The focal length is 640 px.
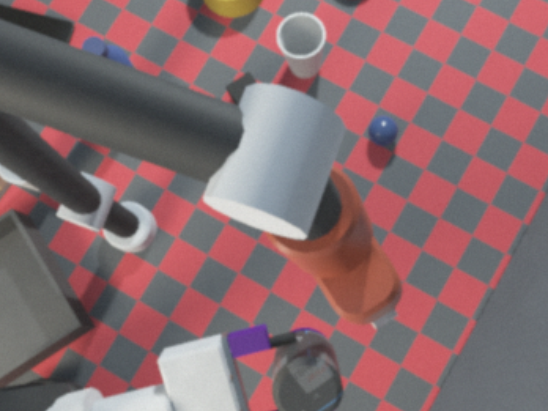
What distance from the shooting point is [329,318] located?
88.2 cm

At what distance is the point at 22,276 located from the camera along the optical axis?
3.111 ft

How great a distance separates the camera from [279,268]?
908 mm

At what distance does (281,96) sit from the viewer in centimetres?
28.7

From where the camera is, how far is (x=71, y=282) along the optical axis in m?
0.940

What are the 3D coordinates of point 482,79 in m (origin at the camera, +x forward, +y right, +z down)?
(0.939, 0.309, -0.186)

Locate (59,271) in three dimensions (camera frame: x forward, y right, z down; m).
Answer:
(0.930, -0.304, 0.096)

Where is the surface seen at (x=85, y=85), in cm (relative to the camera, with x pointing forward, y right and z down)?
(29.2, -8.2, -5.2)

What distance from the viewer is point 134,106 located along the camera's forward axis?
0.291 metres

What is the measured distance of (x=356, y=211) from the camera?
364 mm

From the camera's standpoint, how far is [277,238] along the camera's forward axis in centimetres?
37.0

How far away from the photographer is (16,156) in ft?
1.689
